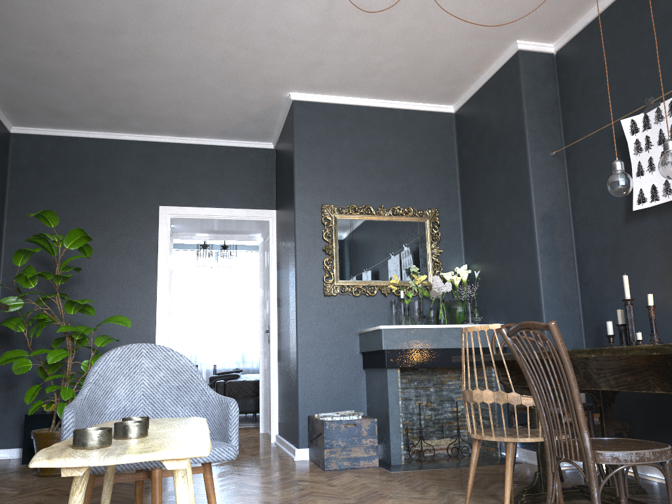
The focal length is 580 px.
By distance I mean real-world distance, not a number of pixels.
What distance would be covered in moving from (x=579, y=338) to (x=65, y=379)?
3824 millimetres

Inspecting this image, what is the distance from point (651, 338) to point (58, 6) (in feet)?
13.2

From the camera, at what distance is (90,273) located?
5.42 m

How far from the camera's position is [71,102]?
5.01 metres

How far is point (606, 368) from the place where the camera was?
90.9 inches

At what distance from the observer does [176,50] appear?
425 centimetres

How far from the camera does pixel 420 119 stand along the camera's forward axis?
524cm

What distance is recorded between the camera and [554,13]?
394cm

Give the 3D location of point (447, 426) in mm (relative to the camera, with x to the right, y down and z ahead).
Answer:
(904, 1341, 4731)

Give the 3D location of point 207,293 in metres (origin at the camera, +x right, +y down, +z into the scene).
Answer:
(-2.22, 0.55, 10.08)

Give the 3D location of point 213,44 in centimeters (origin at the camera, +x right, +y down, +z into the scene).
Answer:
(-88, -156, 419)

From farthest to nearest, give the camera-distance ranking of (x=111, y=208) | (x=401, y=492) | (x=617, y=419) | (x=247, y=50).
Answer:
(x=111, y=208) → (x=247, y=50) → (x=617, y=419) → (x=401, y=492)

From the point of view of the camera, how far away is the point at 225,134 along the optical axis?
579 centimetres

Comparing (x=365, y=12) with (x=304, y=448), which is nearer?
(x=365, y=12)

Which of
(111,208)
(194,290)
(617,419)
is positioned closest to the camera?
(617,419)

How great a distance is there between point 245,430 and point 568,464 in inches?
155

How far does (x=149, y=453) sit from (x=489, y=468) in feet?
10.7

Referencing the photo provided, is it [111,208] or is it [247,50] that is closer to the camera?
[247,50]

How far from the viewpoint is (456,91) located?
502cm

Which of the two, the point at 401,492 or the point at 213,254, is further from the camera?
the point at 213,254

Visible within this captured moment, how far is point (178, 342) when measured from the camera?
986 centimetres

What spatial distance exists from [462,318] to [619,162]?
7.13 feet

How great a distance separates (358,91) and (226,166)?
1.68 m
